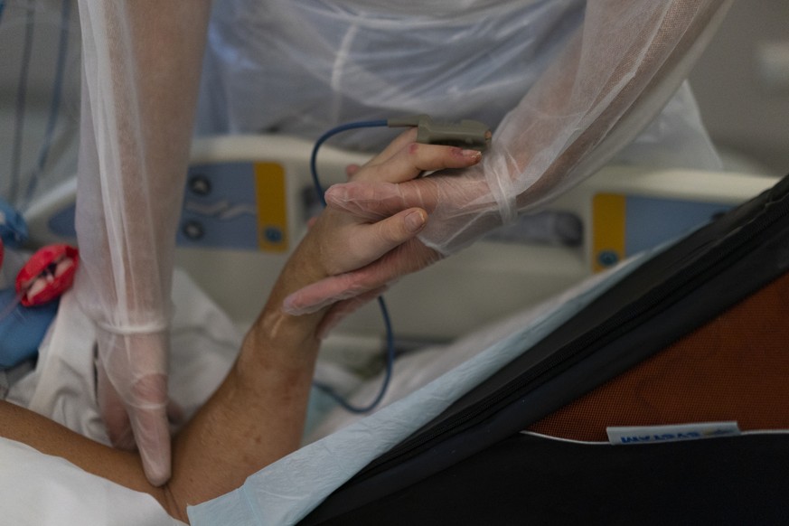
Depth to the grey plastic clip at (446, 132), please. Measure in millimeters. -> 721mm
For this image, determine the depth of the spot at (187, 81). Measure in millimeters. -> 757mm
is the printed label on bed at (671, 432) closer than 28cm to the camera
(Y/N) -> N
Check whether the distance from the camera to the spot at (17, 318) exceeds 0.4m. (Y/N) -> Y
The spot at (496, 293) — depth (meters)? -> 0.955m
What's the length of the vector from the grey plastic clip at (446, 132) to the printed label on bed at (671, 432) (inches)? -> 8.3in
